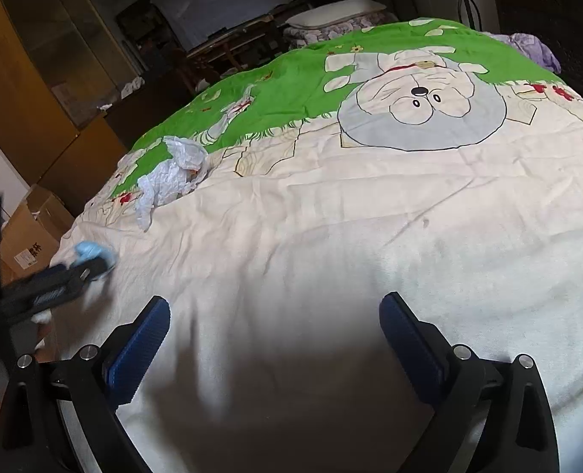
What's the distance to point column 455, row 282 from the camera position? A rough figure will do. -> 10 cm
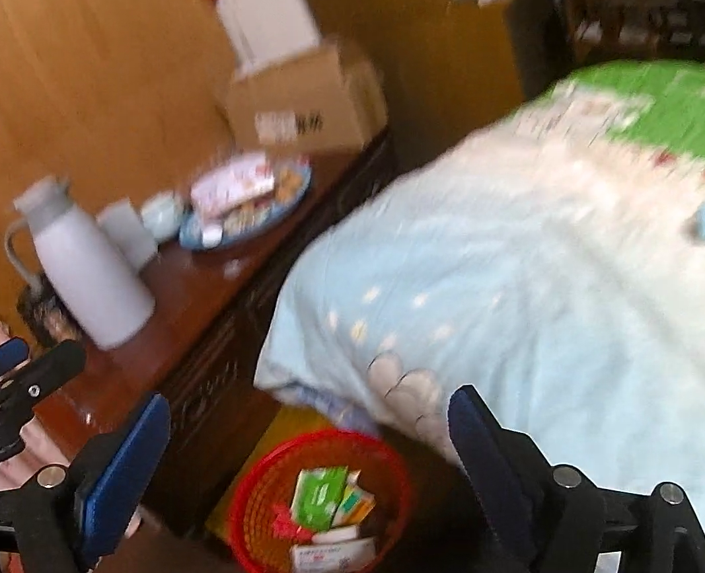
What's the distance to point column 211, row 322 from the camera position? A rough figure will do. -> 61 cm
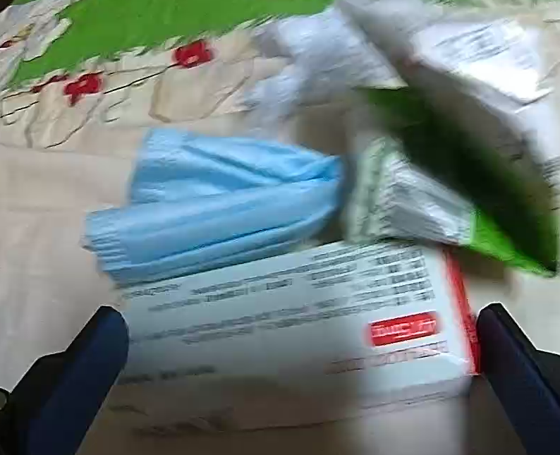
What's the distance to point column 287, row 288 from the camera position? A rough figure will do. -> 11 cm
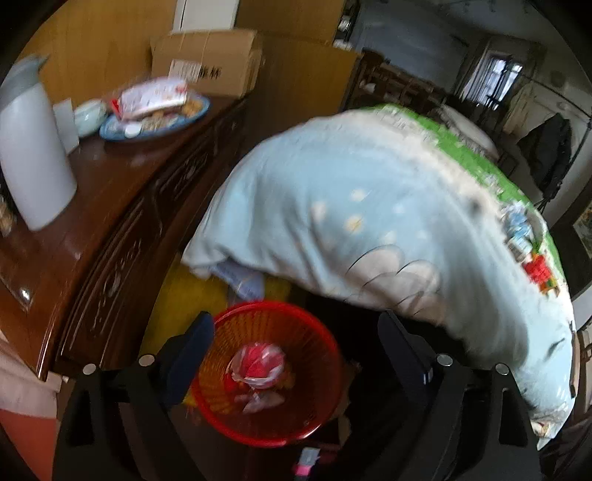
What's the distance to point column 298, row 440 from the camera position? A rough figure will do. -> 21 cm
